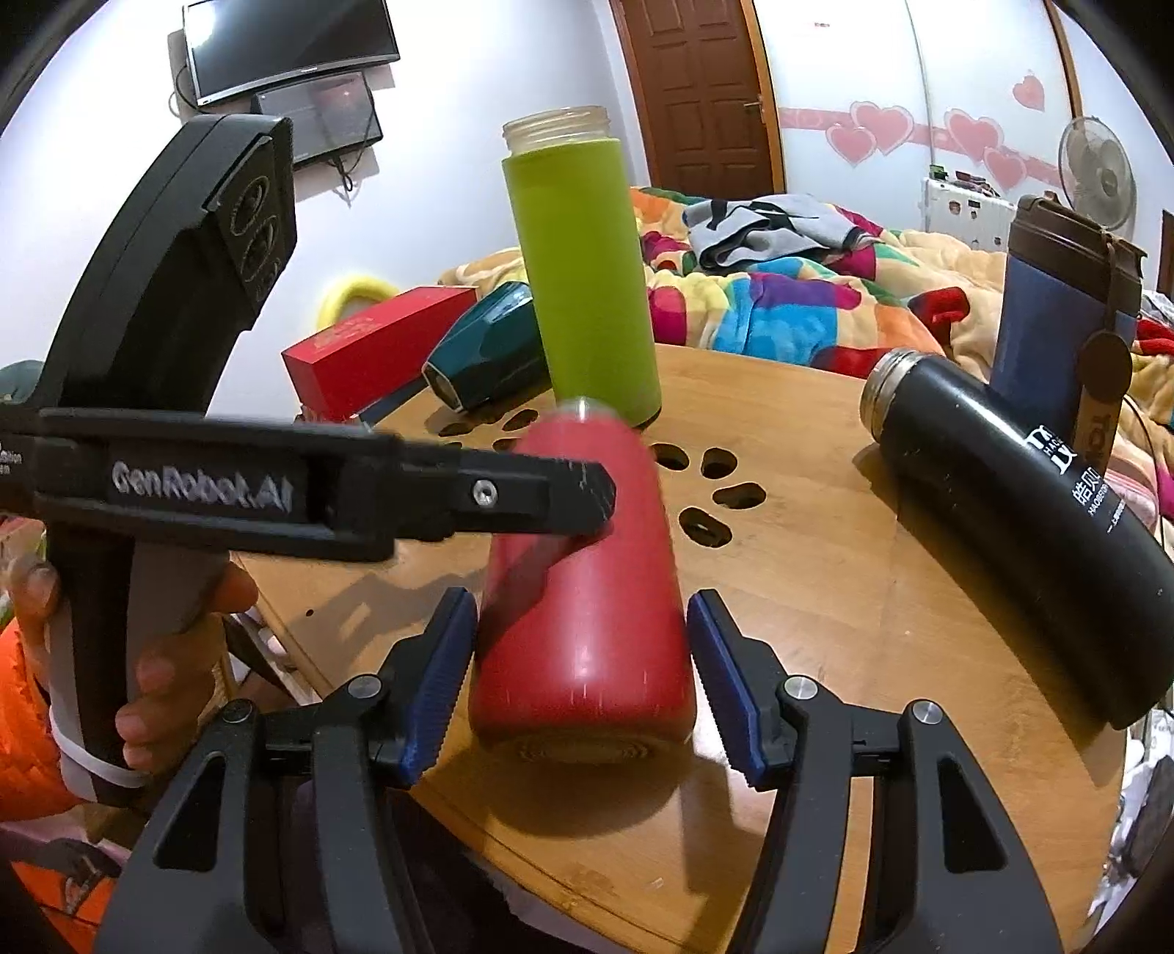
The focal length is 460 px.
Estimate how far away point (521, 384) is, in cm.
31.9
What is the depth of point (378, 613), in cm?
19.2
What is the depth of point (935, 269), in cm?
54.5
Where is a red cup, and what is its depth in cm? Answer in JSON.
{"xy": [588, 588], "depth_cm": 10.8}
